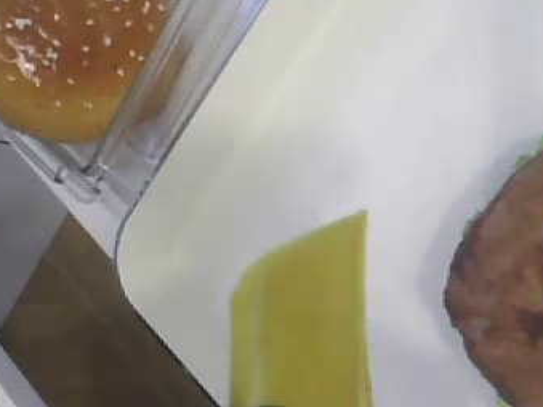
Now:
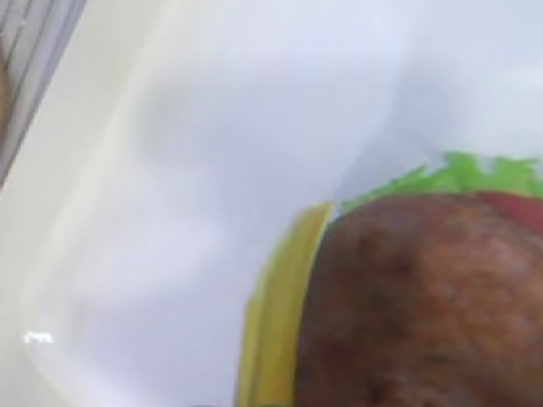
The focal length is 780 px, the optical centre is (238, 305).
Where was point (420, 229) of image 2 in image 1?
out of view
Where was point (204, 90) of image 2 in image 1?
[386, 48]
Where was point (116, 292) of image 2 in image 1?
[278, 229]
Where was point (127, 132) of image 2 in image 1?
[303, 85]
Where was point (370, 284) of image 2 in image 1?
out of view
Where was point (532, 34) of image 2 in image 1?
out of view
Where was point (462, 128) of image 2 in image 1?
out of view
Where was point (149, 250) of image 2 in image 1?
[317, 191]
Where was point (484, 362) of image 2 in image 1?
out of view
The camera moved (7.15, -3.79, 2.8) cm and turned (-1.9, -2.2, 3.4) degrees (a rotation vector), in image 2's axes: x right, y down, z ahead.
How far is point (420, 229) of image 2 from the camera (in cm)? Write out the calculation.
In image 1: out of view, so can't triangulate
Depth by eye ≈ 17.4 cm
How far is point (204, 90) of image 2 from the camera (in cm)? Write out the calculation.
In image 1: (386, 48)
Lens distortion: small
Without the rotation = (386, 48) rotated by (1.9, 2.2, -3.4) degrees = (403, 7)
Disparity in x = 403 - 204 = 199 px
Pixels from centre = 403 - 238 = 165 px
Depth = (focal length * move right - pixels from centre * move ahead) / disparity = (780 * 7.15 - 165 * 2.8) / 199 = (5577 - 462) / 199 = 5115 / 199 = 25.7 cm
